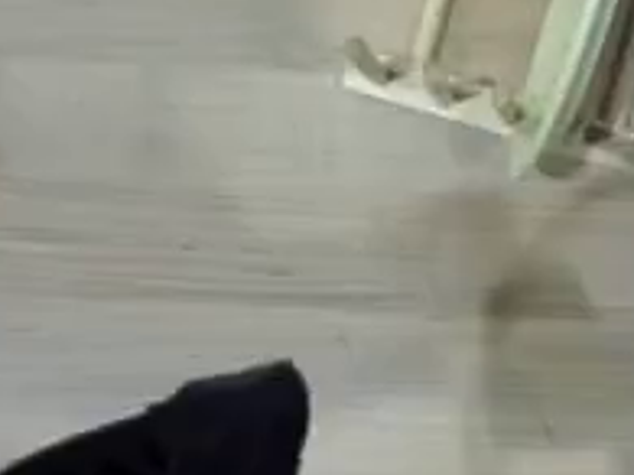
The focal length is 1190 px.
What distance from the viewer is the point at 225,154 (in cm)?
47.7

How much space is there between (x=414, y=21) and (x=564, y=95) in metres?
0.133

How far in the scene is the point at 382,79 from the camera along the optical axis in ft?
1.483

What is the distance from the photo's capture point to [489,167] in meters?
0.456

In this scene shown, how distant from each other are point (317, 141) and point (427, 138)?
1.67 inches

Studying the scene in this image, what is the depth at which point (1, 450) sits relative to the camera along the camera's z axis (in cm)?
49.5

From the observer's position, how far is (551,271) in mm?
450

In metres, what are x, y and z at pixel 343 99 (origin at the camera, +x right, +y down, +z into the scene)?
(0.011, -0.053, 0.468)

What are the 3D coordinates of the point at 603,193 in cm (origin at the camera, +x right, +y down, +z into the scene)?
(10.9, -1.7, 44.6)

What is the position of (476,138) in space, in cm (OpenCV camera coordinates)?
(6.1, -3.8, 45.7)

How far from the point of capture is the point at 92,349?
48.7 cm

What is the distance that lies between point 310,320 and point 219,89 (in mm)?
95

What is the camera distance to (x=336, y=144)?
46.8 centimetres

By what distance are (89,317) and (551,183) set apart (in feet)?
0.610

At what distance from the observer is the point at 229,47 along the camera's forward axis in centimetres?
47.7

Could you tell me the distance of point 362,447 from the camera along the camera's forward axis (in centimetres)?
46.5
